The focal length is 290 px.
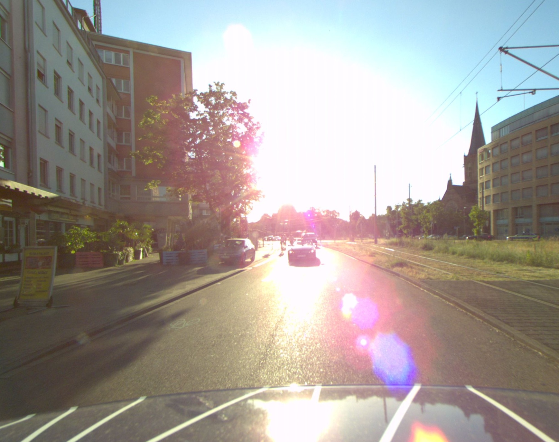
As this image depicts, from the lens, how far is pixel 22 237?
16.1 meters

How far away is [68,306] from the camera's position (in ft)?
26.9

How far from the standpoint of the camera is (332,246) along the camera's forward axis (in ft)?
118

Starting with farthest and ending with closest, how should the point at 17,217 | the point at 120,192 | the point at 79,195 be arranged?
the point at 120,192 > the point at 79,195 > the point at 17,217

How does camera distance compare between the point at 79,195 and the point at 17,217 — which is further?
the point at 79,195

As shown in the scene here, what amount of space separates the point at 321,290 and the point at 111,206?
1116 inches

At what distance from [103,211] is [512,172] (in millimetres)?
69159

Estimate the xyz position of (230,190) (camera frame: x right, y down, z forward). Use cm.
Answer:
(-364, -234, 2446)

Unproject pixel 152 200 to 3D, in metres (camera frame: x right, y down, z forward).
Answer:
(-13.52, -2.12, 34.72)

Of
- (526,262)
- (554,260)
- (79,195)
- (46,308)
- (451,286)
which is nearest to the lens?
(46,308)

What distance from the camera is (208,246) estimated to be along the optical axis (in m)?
18.6

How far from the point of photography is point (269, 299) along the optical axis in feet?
26.0

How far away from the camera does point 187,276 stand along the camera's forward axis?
1318 centimetres

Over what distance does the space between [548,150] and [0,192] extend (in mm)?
70281

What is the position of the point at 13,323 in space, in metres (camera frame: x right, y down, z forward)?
(-5.28, 2.10, 6.61)

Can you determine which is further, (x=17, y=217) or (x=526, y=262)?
(x=17, y=217)

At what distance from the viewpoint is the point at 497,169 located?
5963 cm

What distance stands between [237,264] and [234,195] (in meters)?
8.54

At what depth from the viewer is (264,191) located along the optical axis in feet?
93.5

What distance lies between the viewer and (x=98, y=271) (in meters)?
16.0

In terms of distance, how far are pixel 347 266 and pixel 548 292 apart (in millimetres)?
8913

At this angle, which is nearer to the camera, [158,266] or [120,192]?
[158,266]

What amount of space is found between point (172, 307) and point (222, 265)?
32.7ft
